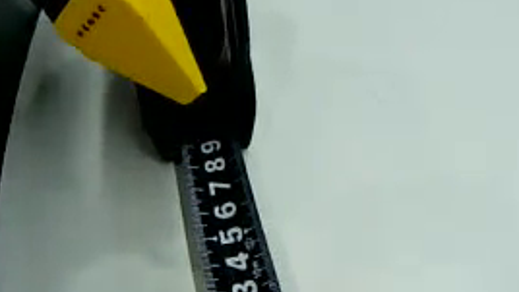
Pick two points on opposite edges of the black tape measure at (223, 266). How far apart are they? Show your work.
Physical size: about 2.4 cm
Opposite edges: (198, 274), (267, 253)
Apparent size = sqrt((267 - 198)^2 + (274 - 253)^2) = 72 px
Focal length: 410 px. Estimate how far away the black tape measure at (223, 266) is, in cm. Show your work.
Distance from the camera = focal length * physical size / apparent size = 410 * 2.4 / 72 = 13.7 cm
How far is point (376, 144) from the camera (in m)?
0.170
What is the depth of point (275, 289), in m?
0.126
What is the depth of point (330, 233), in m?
0.148
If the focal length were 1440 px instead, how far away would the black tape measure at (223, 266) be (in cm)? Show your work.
Distance from the camera = focal length * physical size / apparent size = 1440 * 2.4 / 72 = 48.0 cm
